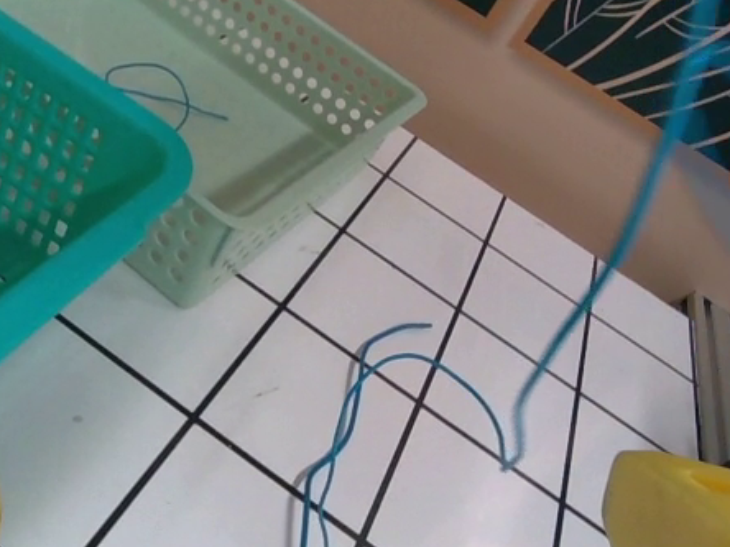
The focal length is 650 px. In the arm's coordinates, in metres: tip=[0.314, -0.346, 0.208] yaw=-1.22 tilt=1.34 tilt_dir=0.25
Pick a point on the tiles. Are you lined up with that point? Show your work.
Tiles: at (416, 480)
Where the gripper would land, going straight down: below the picture
Offset right in the picture ≈ 0.152 m
Offset up in the picture ≈ 0.133 m
Picture right, in the arm's axes = (cos(yaw), sin(yaw)) = (cos(-1.22), sin(-1.22)) = (0.344, -0.939)
Picture up, in the arm's axes = (-sin(yaw), cos(yaw)) = (0.939, 0.344)
Move = offset right · picture right + offset up · picture up = 0.152 · (0.344, -0.939) + 0.133 · (0.939, 0.344) = (0.177, -0.097) m
New position = tip + move = (0.314, -0.346) + (0.177, -0.097) = (0.491, -0.443) m
Distance to move = √(0.177² + (-0.097)²) = 0.202 m
Lined up (within 0.02 m)? 0.202 ≥ 0.02, so no
